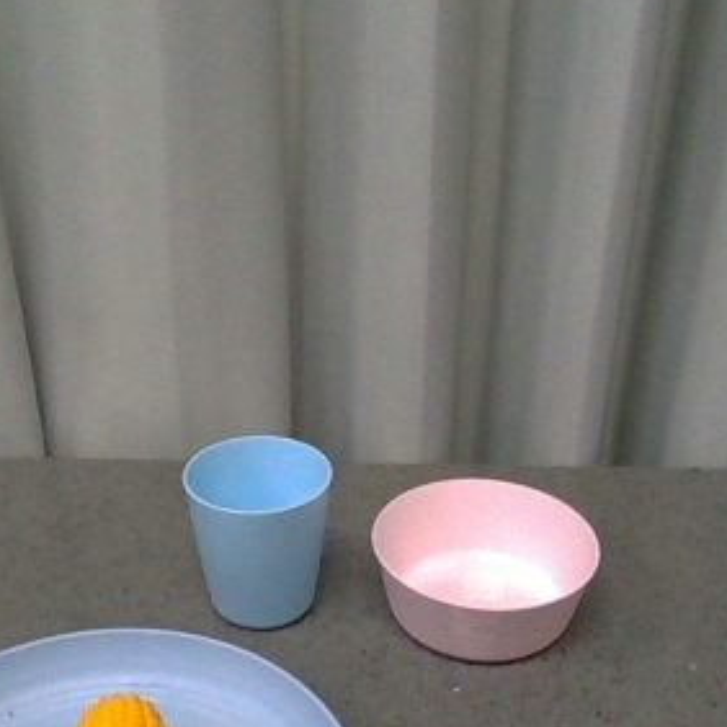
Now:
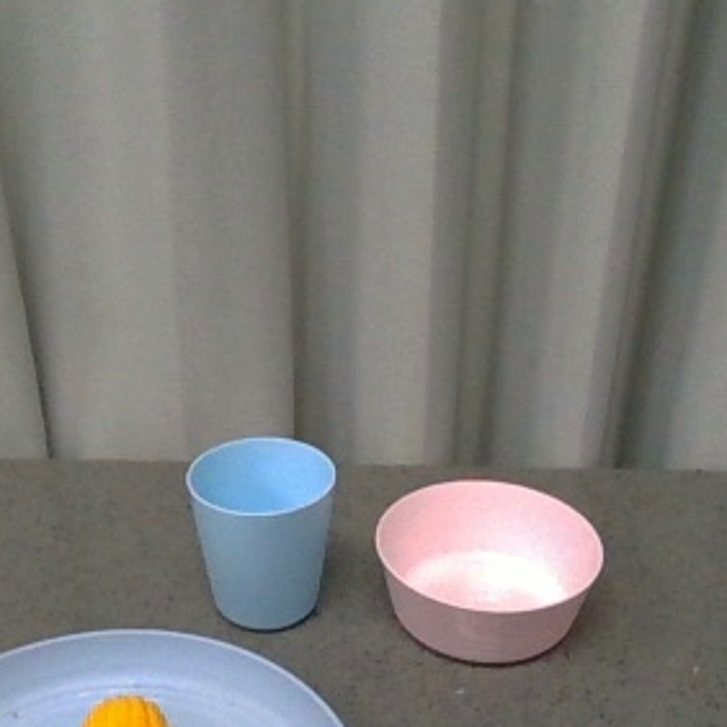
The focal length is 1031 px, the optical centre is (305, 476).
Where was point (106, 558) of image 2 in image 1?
[103, 556]
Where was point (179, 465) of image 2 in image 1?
[175, 463]
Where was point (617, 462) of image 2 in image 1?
[614, 460]
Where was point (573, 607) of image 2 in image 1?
[570, 605]
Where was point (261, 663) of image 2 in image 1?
[258, 662]
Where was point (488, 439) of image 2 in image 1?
[485, 437]
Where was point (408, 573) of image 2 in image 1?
[405, 571]
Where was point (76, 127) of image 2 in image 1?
[71, 125]
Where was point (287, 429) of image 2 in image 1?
[284, 427]
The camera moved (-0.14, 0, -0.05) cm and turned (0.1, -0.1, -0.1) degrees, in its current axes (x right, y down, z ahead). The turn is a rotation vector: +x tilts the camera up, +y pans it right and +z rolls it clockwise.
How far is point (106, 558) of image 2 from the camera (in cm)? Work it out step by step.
In image 1: (103, 556)
Lens distortion: small
Without the rotation = (103, 556) rotated by (-0.1, 0.1, 0.1) degrees = (105, 557)
Disparity in x = 105 - 106 = -1 px, too small to triangulate
Estimated depth ~ 61.7 cm
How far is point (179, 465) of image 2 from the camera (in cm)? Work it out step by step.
In image 1: (175, 463)
Lens distortion: small
Without the rotation = (175, 463) rotated by (-0.1, 0.1, 0.1) degrees = (177, 465)
Disparity in x = 177 - 179 = -2 px, too small to triangulate
Estimated depth ~ 71.4 cm
